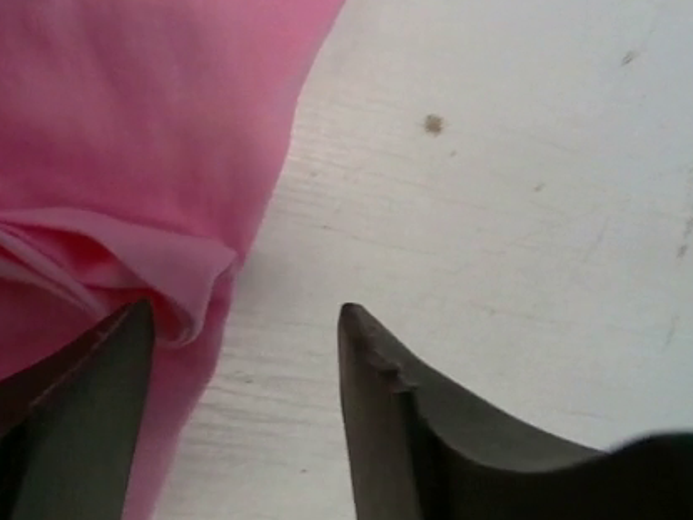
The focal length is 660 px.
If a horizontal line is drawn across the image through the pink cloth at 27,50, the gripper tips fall below it.
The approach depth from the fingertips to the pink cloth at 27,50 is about 4.4 cm.
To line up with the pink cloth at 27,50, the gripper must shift left.
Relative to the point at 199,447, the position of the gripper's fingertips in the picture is higher.
